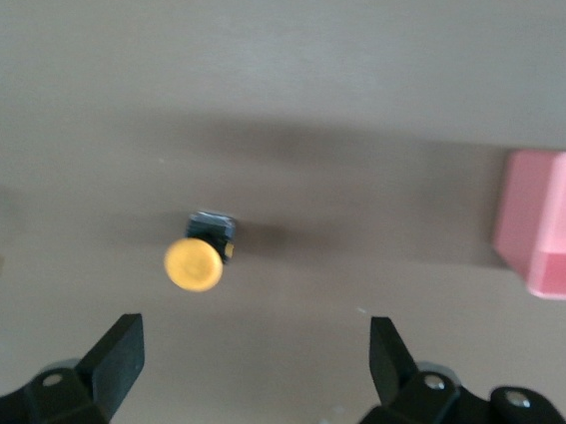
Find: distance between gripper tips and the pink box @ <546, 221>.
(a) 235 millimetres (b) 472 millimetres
(a)
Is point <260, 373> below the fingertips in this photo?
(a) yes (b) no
(a)
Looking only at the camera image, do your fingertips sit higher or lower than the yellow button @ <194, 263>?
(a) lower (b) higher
(a)
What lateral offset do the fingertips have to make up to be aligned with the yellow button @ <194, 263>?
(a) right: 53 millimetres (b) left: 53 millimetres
(b)
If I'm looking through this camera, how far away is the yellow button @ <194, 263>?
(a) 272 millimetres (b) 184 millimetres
(a)
